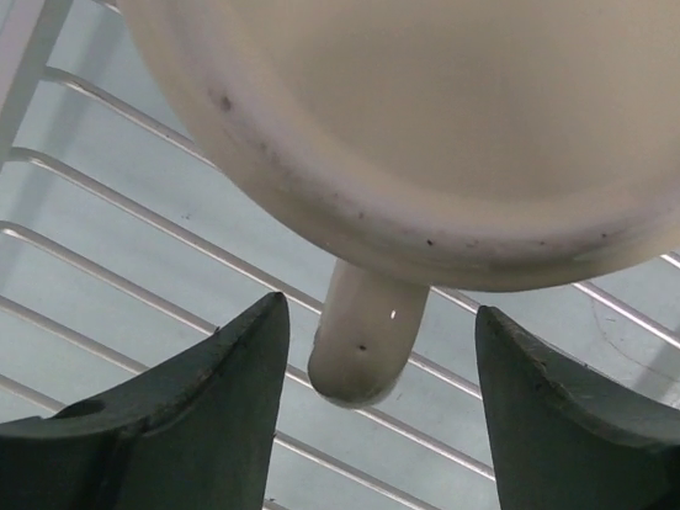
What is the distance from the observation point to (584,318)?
0.673ft

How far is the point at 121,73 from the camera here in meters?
0.190

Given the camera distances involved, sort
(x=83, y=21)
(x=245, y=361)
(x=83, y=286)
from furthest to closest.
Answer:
(x=83, y=286)
(x=83, y=21)
(x=245, y=361)

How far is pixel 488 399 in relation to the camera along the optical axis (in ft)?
0.408

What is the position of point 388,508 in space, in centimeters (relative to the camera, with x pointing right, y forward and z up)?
(2.2, 23.0, -11.1)

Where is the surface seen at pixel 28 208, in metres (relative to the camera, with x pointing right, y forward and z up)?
(-0.114, 0.204, 0.017)

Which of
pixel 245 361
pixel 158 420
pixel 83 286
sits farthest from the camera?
pixel 83 286

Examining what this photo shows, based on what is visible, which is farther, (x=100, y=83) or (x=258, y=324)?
(x=100, y=83)

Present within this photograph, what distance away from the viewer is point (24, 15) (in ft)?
0.412

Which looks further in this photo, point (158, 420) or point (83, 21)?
point (83, 21)

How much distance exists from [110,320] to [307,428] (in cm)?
8.9

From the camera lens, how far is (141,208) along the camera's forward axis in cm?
20.2

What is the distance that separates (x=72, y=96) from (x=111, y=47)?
23mm

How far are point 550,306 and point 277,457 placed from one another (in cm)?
12.9

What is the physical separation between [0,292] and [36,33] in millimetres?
122

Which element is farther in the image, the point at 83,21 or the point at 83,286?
the point at 83,286

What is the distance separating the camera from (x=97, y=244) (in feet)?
0.676

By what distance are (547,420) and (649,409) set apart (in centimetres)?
1.5

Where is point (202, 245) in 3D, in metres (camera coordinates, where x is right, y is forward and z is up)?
(-0.051, 0.204, 0.003)

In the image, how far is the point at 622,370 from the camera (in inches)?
8.26

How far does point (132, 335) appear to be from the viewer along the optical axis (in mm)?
214

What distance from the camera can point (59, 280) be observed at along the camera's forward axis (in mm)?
210

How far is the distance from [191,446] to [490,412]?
72 mm
